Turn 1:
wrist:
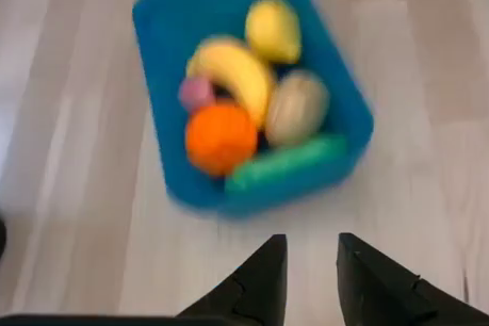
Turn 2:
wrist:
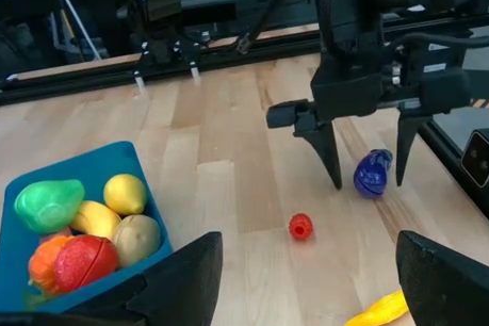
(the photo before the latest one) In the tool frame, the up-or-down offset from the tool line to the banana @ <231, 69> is 0.053 m up.
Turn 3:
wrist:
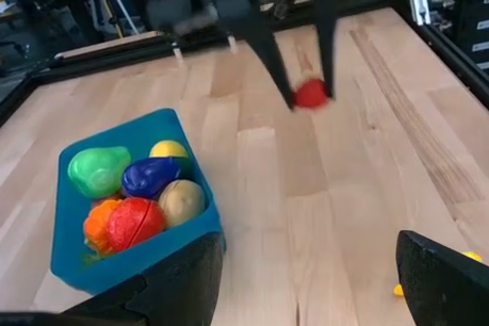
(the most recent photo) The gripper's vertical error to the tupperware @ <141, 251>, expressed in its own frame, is 0.068 m down.
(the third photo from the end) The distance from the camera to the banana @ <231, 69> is 0.257 m.
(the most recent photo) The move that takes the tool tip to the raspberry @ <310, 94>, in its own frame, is 0.016 m to the right, 0.037 m up and 0.150 m forward.
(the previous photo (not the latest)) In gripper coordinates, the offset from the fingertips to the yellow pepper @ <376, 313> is 0.064 m to the right, 0.110 m down and 0.104 m forward.
